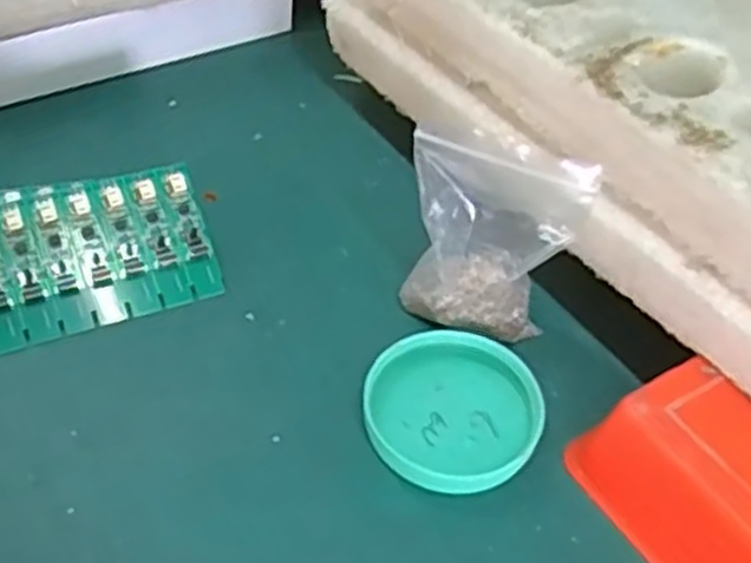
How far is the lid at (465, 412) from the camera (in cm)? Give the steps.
Endpoints: (362, 411), (546, 411)
Real size ≈ 7.1 cm
Size in pixels = 546 − 362 = 184 px
Focal length ≈ 860 px
Distance from the camera = focal length × real size / size in pixels = 860 × 7.1 / 184 = 33.2 cm
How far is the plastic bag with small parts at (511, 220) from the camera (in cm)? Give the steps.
Endpoints: (515, 143), (463, 329)
Real size ≈ 7.6 cm
Size in pixels = √((515 − 463)² + (329 − 143)²) = 193 px
Distance from the camera = focal length × real size / size in pixels = 860 × 7.6 / 193 = 33.9 cm
